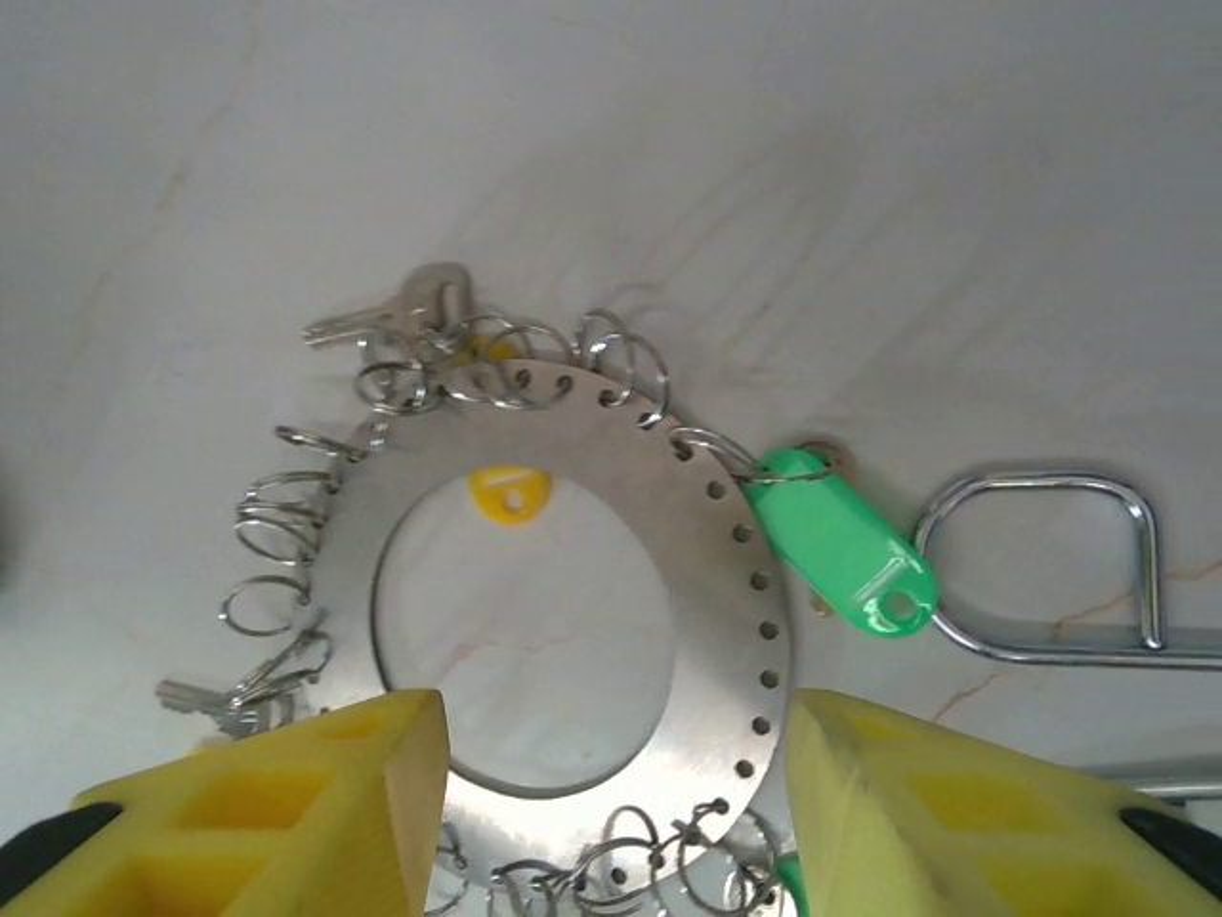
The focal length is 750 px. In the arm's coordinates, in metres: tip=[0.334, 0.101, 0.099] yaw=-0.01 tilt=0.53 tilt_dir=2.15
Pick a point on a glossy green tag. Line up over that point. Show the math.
Glossy green tag: at (825, 530)
Going straight down, the gripper lands at: (729, 589)
Error right in the picture ≈ 0.022 m
Error up in the picture ≈ 0.015 m
Picture right, in the arm's axes = (cos(yaw), sin(yaw)) = (cos(-0.01), sin(-0.01)) = (1.000, -0.010)
Picture up, in the arm's axes = (-sin(yaw), cos(yaw)) = (0.010, 1.000)
Move = error right × picture right + error up × picture up = 0.022 × (1.000, -0.010) + 0.015 × (0.010, 1.000) = (0.022, 0.015) m
Target = tip + move = (0.334, 0.101) + (0.022, 0.015) = (0.356, 0.116) m
Distance to move = √(0.022² + 0.015²) = 0.027 m
Already lined up (within 0.02 m)? 0.027 ≥ 0.02, so no
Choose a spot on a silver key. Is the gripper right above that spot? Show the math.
Silver key: at (413, 310)
Going straight down, the gripper lands at: (729, 589)
Error right in the picture ≈ -0.086 m
Error up in the picture ≈ 0.068 m
Picture right, in the arm's axes = (cos(yaw), sin(yaw)) = (cos(-0.01), sin(-0.01)) = (1.000, -0.010)
Picture up, in the arm's axes = (-sin(yaw), cos(yaw)) = (0.010, 1.000)
Move = error right × picture right + error up × picture up = -0.086 × (1.000, -0.010) + 0.068 × (0.010, 1.000) = (-0.085, 0.069) m
Target = tip + move = (0.334, 0.101) + (-0.085, 0.069) = (0.249, 0.170) m
Distance to move = √((-0.085)² + 0.069²) = 0.109 m
Lined up (within 0.02 m)? 0.109 ≥ 0.02, so no
